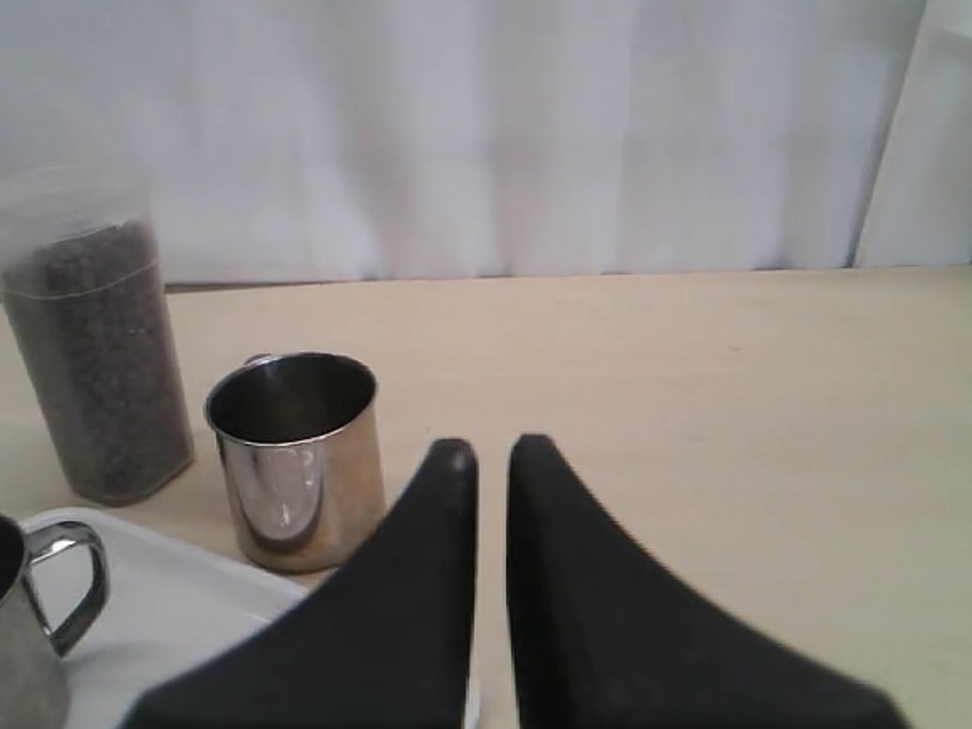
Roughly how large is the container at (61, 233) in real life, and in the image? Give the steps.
Actual span ~ 18.4 cm
Edges: (43, 170), (151, 493)
Apparent span = sqrt((151 - 43)**2 + (493 - 170)**2) = 341 px
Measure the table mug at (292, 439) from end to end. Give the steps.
Actual span ~ 11.0 cm
Edges: (287, 354), (302, 570)
Apparent span = sqrt((302 - 287)**2 + (570 - 354)**2) = 217 px
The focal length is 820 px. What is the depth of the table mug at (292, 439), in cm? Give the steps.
Distance from the camera = focal length * actual span / apparent span = 820 * 11.0 / 217 = 41.6 cm
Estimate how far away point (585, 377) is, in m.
0.572
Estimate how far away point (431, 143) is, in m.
0.674
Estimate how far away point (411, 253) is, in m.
0.719
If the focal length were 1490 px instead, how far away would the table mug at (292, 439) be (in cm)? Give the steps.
Distance from the camera = focal length * actual span / apparent span = 1490 * 11.0 / 217 = 75.5 cm
